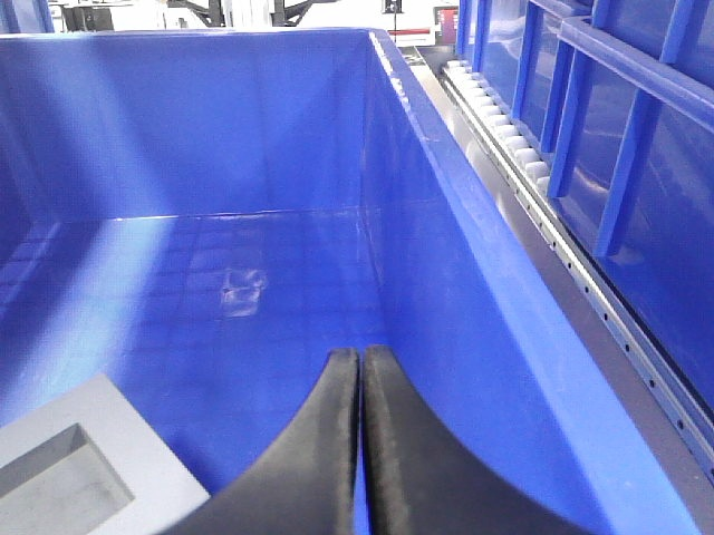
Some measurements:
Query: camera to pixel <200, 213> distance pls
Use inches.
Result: About 21.3 in
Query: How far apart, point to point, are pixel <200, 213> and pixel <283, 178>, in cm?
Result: About 9.0 cm
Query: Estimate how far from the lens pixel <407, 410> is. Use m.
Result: About 0.089 m
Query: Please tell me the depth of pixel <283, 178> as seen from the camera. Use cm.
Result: About 52.8 cm
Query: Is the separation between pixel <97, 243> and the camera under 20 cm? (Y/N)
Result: N
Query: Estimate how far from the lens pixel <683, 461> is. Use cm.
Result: About 31.2 cm
